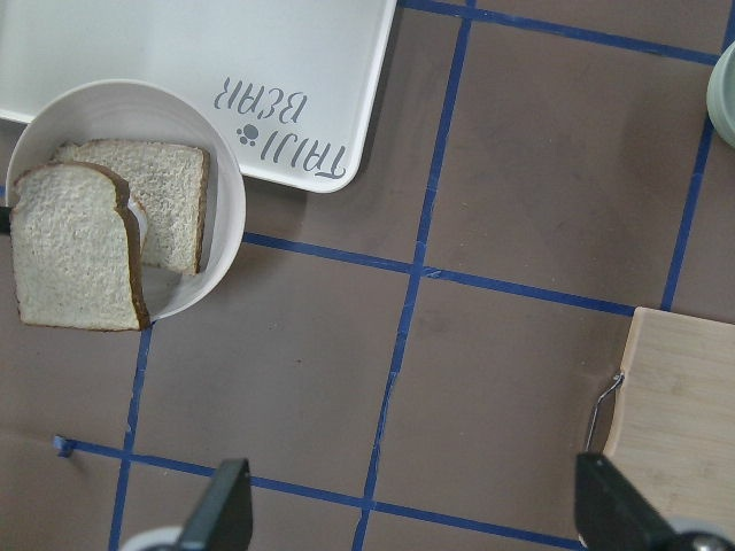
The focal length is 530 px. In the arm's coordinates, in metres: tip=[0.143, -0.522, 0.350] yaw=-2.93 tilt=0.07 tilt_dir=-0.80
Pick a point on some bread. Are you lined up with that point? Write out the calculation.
Bread: pixel (75, 240)
Where the gripper would land: (397, 322)
Offset right in the image ≈ -0.244 m
Offset up in the image ≈ 0.081 m
Image right, in the arm's axes = (cos(yaw), sin(yaw)) = (cos(-2.93), sin(-2.93)) = (-0.978, -0.210)
Image up, in the arm's axes = (-sin(yaw), cos(yaw)) = (0.210, -0.978)
Move = offset right × image right + offset up × image up = -0.244 × (-0.978, -0.210) + 0.081 × (0.210, -0.978) = (0.256, -0.028) m
Goal = tip + move = (0.143, -0.522) + (0.256, -0.028) = (0.399, -0.550) m
Length of the move = √(0.256² + (-0.028)²) = 0.258 m
Lined up (within 0.02 m)? 0.258 ≥ 0.02, so no
